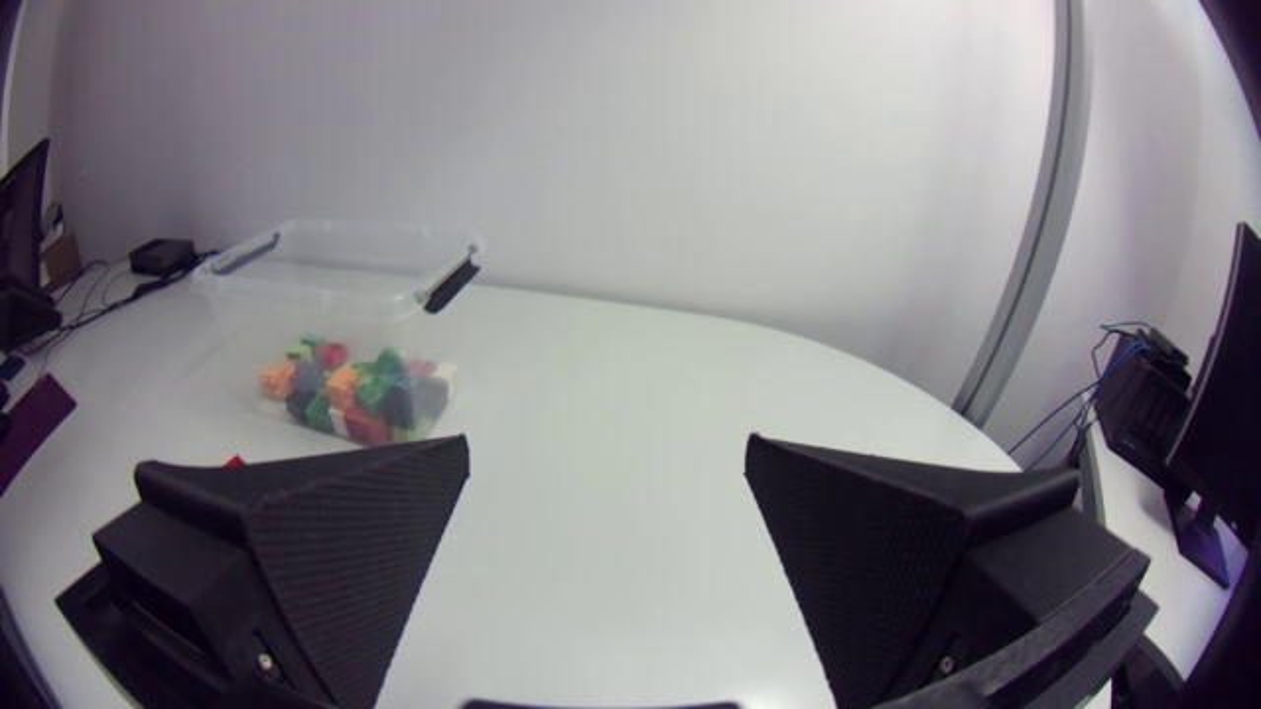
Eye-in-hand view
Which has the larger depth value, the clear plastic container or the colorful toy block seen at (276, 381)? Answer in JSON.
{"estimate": "colorful toy block"}
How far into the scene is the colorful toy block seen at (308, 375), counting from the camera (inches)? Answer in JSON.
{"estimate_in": 13.8}
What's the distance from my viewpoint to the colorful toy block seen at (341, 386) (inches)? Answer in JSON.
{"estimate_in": 13.9}
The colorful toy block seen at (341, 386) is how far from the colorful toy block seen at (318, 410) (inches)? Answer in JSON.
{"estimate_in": 2.5}
